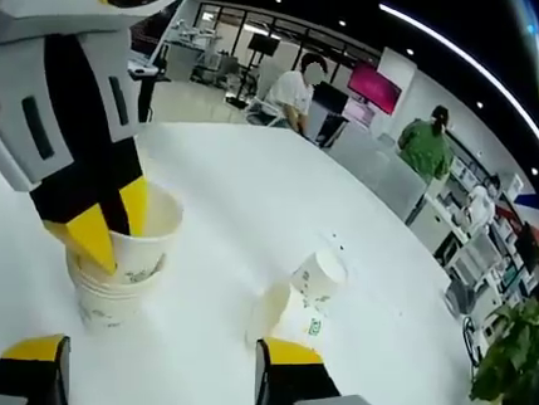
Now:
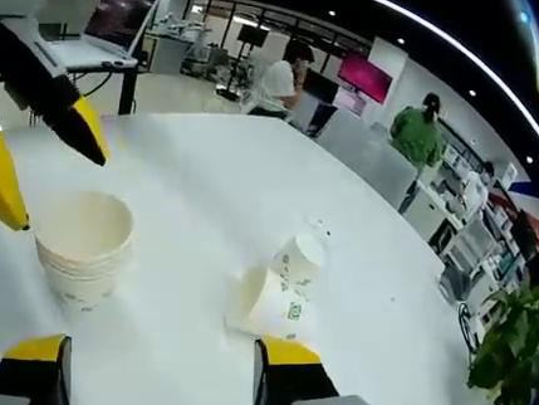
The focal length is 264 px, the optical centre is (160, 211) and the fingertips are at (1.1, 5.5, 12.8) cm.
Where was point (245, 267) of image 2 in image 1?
[266, 283]
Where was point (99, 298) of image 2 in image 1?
[127, 315]
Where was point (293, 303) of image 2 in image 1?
[314, 319]
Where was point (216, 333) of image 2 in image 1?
[236, 347]
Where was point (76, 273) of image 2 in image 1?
[106, 291]
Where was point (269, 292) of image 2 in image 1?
[292, 309]
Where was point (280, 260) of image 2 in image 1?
[300, 277]
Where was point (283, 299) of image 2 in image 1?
[305, 316]
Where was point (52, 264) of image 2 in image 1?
[82, 281]
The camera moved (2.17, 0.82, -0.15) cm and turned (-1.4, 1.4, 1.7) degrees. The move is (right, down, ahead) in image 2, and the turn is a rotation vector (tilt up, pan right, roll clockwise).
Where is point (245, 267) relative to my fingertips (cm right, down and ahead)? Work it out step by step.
Match in image 1: (266, 283)
Lens distortion: too large to triangulate
Estimated depth ~ 33.4 cm
Right of the camera ~ 11.3 cm
Down from the camera ~ 7.4 cm
From the fingertips = (right, down, depth) - fingertips = (11.3, 7.4, 33.4) - (1.1, 5.5, 12.8) = (10.2, 1.9, 20.6) cm
Would the fingertips close on that exact spot? no
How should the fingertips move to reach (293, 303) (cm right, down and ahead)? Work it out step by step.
Match in image 1: (314, 319)
Lens distortion: too large to triangulate
Estimated depth ~ 22.6 cm
Right of the camera ~ 13.1 cm
Down from the camera ~ 9.1 cm
From the fingertips = (right, down, depth) - fingertips = (13.1, 9.1, 22.6) - (1.1, 5.5, 12.8) = (12.0, 3.6, 9.8) cm
Would the fingertips close on that exact spot? no
